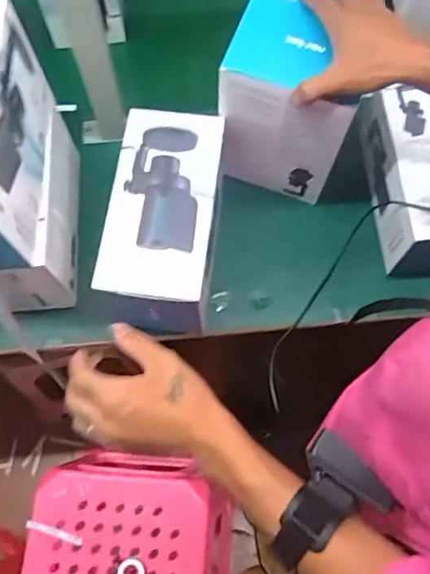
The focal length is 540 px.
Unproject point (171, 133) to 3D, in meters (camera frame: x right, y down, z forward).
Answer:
(-0.050, -0.179, 0.619)

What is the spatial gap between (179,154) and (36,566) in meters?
0.676

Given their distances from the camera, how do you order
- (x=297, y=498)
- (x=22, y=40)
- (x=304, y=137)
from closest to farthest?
(x=297, y=498)
(x=22, y=40)
(x=304, y=137)

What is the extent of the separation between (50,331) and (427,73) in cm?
52.3

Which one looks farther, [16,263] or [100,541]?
[100,541]

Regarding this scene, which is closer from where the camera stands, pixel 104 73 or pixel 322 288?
pixel 322 288

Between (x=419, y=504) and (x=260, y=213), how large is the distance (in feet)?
1.411

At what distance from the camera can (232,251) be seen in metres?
0.736

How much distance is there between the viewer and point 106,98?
0.892 m

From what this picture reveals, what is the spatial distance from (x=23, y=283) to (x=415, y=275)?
490 mm

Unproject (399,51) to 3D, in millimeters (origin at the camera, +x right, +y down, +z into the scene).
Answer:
(165, -212, 478)

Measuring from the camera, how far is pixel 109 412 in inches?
16.49

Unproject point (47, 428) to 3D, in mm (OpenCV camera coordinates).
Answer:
(-436, 364, 1415)

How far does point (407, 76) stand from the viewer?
48.3 centimetres

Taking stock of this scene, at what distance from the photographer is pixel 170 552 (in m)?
0.866

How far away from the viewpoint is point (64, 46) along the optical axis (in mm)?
859

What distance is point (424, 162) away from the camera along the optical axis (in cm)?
62.9

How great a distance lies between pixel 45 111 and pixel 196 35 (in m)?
0.422

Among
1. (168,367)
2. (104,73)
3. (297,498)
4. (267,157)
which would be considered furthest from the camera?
(104,73)

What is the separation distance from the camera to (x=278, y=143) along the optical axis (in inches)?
25.25

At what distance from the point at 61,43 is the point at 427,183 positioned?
1.992 ft

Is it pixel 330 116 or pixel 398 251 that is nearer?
pixel 330 116

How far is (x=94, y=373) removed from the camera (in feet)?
1.434
